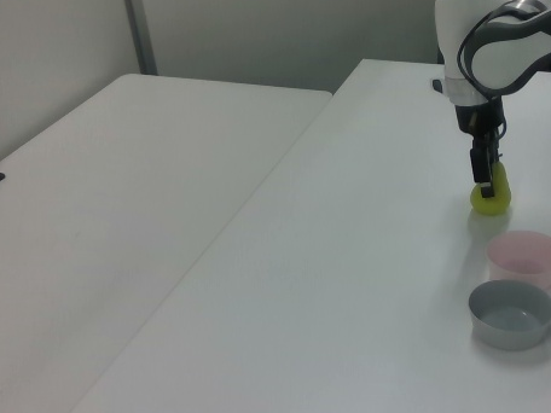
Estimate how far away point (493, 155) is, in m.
1.21
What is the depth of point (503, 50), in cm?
98.6
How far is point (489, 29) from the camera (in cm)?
99.5
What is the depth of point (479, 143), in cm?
120.3
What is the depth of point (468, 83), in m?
1.14
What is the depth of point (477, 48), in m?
1.01
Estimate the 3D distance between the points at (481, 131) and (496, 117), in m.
0.03
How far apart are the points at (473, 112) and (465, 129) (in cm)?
3.5
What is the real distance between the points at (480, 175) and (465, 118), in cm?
9.7
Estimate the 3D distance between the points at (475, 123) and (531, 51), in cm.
21.8
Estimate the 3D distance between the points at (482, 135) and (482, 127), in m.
0.01
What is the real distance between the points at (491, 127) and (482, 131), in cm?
1.4
